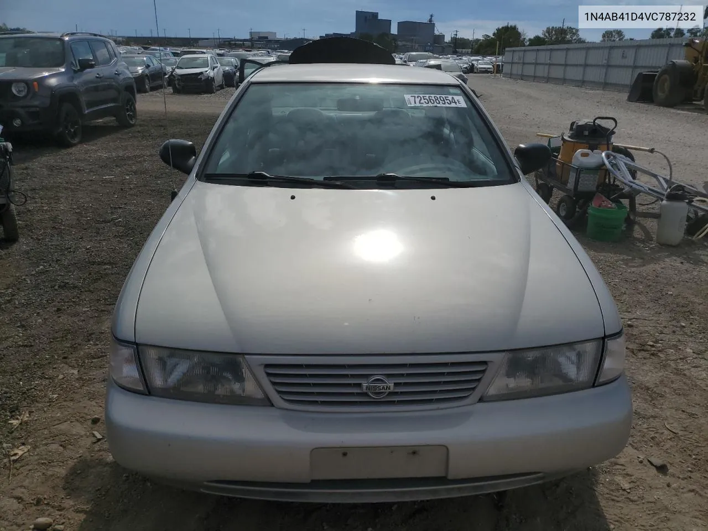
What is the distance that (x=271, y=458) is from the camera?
5.69 feet

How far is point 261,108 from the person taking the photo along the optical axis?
3168 mm

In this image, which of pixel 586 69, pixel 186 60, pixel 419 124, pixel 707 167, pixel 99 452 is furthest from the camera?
pixel 586 69

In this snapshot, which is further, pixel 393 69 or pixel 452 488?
pixel 393 69

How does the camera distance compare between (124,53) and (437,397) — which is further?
(124,53)

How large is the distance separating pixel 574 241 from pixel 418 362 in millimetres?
1022

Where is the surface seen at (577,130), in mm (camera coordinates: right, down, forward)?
(2393, -1440, 6156)

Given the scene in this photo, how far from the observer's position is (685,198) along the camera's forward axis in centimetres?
527

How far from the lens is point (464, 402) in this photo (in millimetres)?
1808

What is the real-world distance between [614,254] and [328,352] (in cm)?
419

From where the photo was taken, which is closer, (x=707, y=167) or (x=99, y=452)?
(x=99, y=452)

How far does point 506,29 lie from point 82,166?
7857 centimetres

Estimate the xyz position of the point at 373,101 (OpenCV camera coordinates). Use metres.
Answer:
(0.11, -0.90, 3.16)

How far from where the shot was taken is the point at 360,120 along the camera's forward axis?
3.06 meters

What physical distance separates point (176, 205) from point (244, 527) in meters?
1.40

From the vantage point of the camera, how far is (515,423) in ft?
5.88

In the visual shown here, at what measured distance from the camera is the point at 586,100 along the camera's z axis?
1959 cm

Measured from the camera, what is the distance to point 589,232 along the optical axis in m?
5.58

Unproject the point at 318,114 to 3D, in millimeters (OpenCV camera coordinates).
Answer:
(-190, -819, 3115)

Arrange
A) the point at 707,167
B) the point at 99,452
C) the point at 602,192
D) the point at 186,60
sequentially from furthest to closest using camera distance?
1. the point at 186,60
2. the point at 707,167
3. the point at 602,192
4. the point at 99,452

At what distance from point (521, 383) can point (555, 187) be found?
4744 millimetres

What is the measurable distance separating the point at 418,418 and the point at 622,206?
14.9ft

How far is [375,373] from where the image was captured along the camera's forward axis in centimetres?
177
